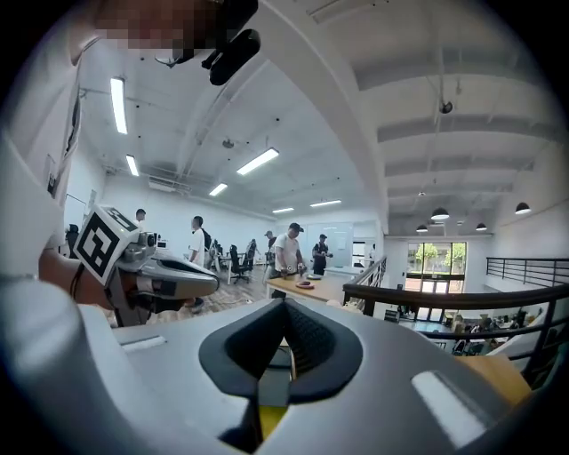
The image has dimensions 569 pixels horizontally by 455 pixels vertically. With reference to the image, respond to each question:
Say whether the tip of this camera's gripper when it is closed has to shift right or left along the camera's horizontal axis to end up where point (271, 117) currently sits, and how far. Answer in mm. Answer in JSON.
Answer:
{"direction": "left", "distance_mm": 238}

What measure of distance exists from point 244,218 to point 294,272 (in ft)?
14.489

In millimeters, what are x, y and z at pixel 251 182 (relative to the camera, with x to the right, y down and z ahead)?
(-1289, -1826, 4983)

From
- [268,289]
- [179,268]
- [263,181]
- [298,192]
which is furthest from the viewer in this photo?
[298,192]

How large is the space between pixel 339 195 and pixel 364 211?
4.019 ft

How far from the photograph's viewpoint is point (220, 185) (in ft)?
11.753

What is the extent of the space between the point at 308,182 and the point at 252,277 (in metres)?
3.995

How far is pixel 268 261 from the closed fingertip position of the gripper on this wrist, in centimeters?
220.9

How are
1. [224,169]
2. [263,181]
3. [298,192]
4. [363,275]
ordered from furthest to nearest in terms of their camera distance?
1. [298,192]
2. [263,181]
3. [224,169]
4. [363,275]

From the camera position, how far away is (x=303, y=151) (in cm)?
313.8

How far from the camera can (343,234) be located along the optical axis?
5.065 metres

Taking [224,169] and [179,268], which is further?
[224,169]

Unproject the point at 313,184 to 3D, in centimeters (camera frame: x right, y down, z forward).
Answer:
(110.5, -172.1, 490.7)

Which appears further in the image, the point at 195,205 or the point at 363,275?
the point at 195,205

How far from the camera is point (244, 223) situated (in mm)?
5941

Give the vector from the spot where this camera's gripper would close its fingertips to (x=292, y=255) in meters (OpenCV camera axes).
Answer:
(0.135, 0.378, 2.091)

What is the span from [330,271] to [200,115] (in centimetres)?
416.4

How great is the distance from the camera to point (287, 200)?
608.9 cm

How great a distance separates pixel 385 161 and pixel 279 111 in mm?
3016

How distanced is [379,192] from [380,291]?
6.237ft

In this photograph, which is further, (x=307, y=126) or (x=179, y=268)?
(x=307, y=126)

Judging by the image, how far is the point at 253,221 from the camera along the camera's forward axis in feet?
20.395

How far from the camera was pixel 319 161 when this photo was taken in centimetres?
348.7

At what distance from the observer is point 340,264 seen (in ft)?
16.281

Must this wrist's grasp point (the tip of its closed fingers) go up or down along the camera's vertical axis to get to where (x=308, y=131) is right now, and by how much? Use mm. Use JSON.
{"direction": "up", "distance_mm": 2139}

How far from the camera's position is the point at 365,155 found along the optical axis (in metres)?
1.134

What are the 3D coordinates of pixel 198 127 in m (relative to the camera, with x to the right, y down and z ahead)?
(-1.735, -2.072, 2.060)
